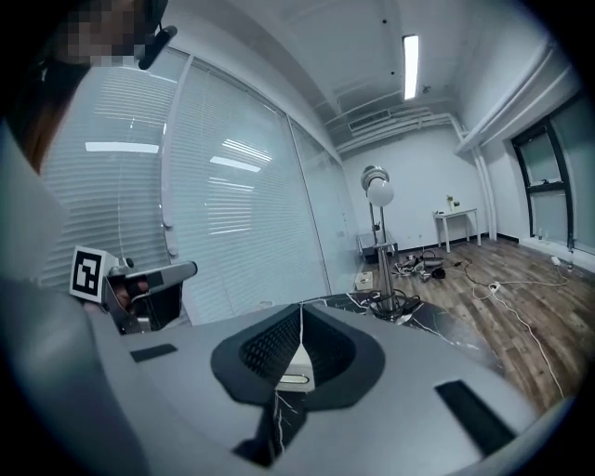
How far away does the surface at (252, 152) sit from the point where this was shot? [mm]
804 millimetres
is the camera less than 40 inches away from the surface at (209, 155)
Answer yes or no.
yes
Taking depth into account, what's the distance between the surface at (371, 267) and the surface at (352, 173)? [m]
2.251 metres
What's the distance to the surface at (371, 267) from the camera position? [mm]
2752 millimetres
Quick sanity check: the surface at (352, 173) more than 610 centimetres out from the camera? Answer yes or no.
no
